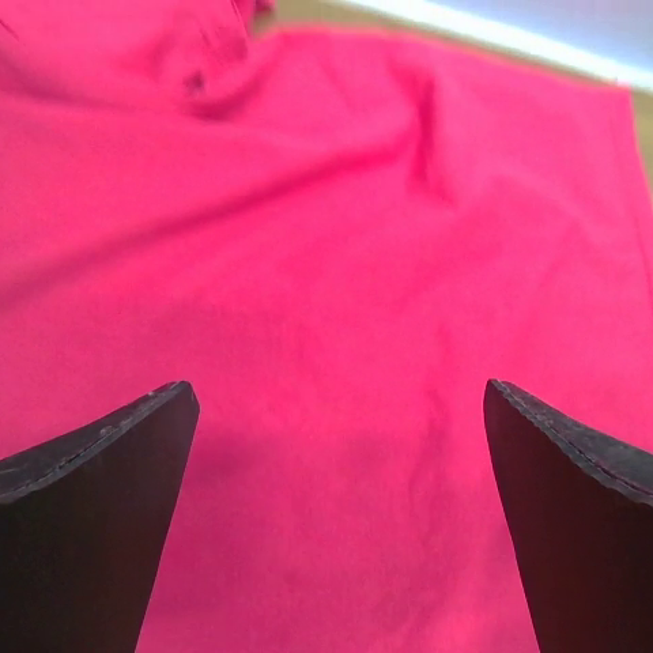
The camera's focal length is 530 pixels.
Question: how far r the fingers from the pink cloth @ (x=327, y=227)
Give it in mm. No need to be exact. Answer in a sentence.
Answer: The fingertips are 153 millimeters from the pink cloth.

